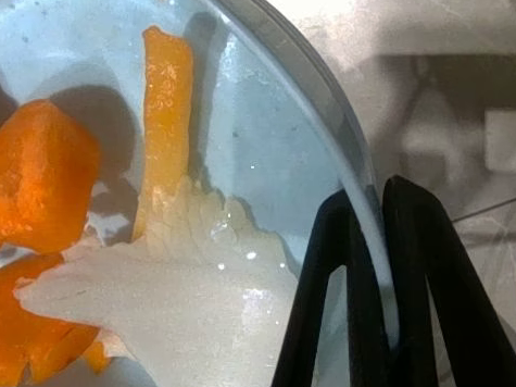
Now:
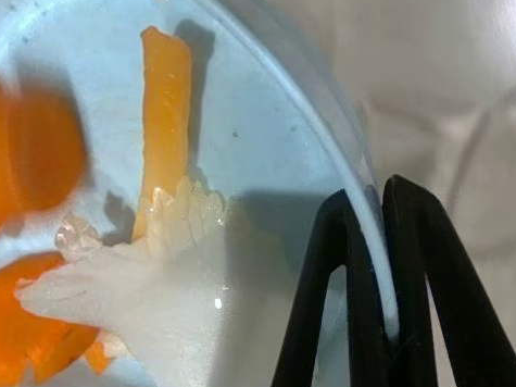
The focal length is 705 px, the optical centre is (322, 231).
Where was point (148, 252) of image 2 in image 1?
moved
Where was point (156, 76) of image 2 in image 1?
moved
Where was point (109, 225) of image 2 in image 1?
moved
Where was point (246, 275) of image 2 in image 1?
moved
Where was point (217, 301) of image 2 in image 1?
moved
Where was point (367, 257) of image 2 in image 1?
on the gripper
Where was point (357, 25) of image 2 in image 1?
out of view
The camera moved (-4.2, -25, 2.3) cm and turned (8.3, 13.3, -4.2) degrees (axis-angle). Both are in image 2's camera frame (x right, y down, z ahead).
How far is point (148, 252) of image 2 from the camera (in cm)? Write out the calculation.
Same point in image 1: it moved, so can't triangulate
Estimated depth ≈ 12.8 cm
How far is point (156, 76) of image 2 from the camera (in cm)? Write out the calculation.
Same point in image 1: it moved, so can't triangulate
Estimated depth ≈ 11.7 cm
